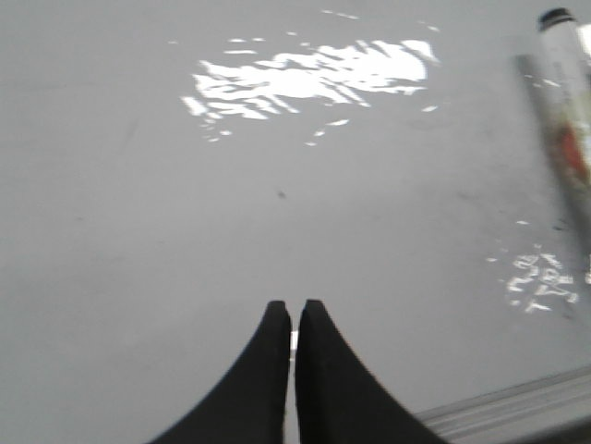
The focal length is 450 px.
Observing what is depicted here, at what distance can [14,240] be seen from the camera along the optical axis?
0.160m

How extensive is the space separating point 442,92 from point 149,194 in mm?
135

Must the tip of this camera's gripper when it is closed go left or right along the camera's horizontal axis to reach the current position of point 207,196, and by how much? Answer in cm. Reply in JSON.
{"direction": "left", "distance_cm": 3.4}

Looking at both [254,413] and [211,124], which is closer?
[254,413]

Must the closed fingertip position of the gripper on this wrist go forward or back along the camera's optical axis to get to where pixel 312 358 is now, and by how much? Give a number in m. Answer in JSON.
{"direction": "back", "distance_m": 0.031}

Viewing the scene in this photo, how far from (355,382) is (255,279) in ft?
0.317

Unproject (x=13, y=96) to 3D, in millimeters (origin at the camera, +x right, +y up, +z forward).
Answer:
(-105, 40, 171)

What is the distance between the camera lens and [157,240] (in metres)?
0.168

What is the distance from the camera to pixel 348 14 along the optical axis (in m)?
0.210

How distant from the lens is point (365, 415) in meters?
0.068

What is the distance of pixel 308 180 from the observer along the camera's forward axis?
18.5cm

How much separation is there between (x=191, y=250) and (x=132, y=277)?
0.022 metres

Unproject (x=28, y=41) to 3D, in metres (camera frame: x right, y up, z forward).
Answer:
(-0.103, 0.062, 0.177)

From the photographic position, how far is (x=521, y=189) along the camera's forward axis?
20.4 centimetres

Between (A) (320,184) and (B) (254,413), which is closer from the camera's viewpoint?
(B) (254,413)

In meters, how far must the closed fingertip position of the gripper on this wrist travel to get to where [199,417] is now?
0.052

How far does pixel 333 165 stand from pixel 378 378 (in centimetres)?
8.5

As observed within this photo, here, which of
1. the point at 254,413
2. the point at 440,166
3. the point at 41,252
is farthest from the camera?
the point at 440,166

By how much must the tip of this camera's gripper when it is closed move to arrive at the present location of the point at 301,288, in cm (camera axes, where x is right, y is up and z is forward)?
(0.3, 0.1, 5.8)

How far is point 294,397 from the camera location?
10.5cm

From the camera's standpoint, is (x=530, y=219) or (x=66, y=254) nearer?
(x=66, y=254)

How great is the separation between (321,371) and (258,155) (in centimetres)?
11.5

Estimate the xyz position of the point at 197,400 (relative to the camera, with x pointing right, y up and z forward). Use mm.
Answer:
(-34, -68, 158)

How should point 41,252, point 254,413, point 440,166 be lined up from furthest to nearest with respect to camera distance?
point 440,166 → point 41,252 → point 254,413

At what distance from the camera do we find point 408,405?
17.2 cm

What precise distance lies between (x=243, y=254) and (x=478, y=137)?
0.381 ft

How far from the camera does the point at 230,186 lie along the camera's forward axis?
17.8 cm
